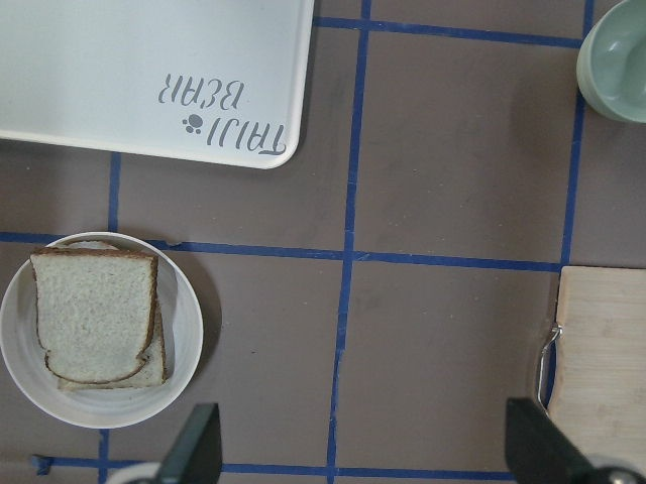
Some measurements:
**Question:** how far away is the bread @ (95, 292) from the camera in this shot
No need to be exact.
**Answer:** 447 millimeters.

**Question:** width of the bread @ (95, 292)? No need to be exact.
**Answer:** 108 millimeters.

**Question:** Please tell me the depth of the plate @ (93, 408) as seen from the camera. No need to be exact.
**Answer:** 486 millimeters.

